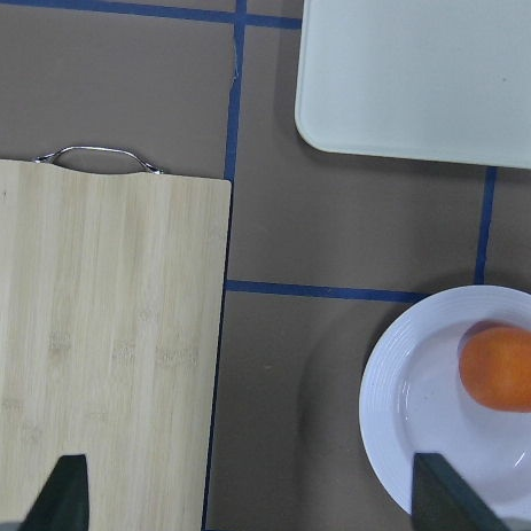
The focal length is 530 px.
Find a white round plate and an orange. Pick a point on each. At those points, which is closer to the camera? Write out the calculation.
White round plate: pixel (415, 407), depth ≈ 49.4 cm
Orange: pixel (510, 367), depth ≈ 44.1 cm
Depths: 44.1 < 49.4
Answer: orange
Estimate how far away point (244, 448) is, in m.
0.499
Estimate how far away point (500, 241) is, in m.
0.497
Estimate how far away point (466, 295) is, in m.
0.467
